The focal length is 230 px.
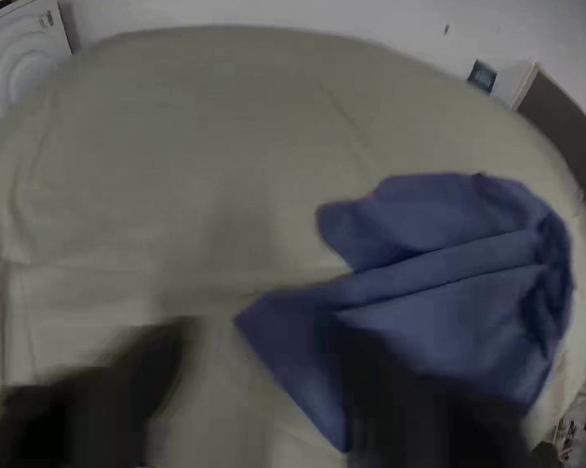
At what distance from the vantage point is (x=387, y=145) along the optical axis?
0.830 ft

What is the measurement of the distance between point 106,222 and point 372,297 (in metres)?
0.22

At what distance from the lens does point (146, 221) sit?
0.521ft

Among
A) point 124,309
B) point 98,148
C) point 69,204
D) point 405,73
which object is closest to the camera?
point 124,309

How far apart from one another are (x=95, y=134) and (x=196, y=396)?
11.88 inches

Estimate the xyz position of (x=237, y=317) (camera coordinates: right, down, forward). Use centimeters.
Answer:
(-3.4, 5.3, 13.9)

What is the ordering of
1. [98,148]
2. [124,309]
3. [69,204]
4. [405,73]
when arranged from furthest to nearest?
[405,73] > [98,148] > [69,204] > [124,309]

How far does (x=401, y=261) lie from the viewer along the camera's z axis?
18.1 cm

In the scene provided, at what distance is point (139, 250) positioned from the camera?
147mm

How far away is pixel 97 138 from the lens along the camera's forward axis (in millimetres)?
196

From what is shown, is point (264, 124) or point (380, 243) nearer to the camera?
point (380, 243)

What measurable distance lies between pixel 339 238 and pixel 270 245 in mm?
54

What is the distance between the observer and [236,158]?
0.20 m

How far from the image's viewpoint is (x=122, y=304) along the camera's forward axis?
0.13 m

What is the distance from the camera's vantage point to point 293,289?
0.15m

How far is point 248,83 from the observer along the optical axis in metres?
0.28

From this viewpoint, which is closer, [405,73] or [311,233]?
[311,233]

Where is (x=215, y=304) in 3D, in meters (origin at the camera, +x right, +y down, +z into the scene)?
(-0.049, 0.046, 0.141)

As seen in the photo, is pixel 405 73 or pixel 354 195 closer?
pixel 354 195

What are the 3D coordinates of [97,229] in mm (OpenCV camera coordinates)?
(-159, -2, 147)

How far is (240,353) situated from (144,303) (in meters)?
0.07

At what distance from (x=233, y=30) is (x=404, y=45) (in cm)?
69.0

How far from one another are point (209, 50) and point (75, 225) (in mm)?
439
